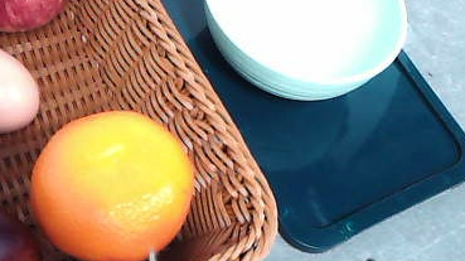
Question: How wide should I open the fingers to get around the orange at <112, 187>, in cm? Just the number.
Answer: 7.3

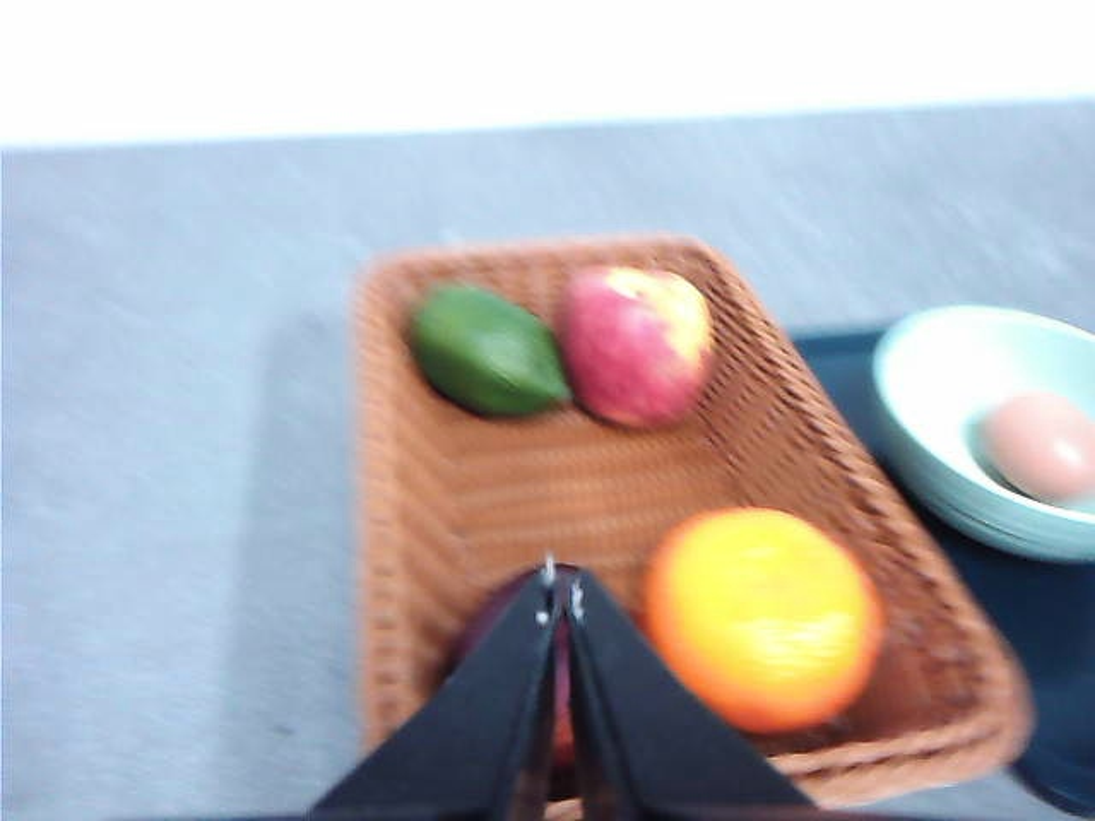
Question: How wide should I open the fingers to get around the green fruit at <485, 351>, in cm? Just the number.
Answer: 5.4

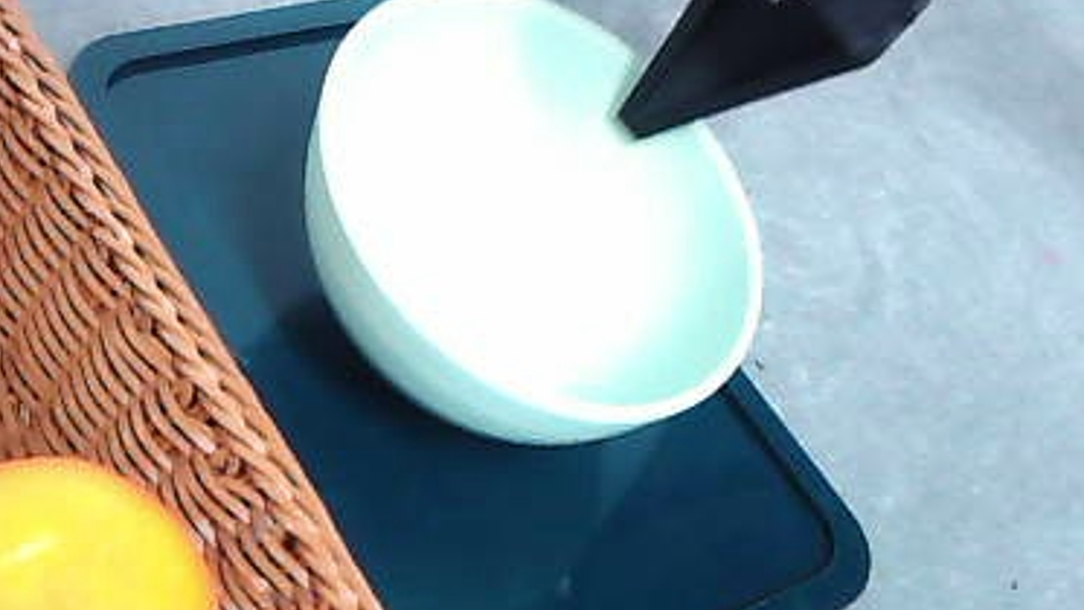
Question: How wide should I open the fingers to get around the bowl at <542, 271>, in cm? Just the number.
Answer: 14.4

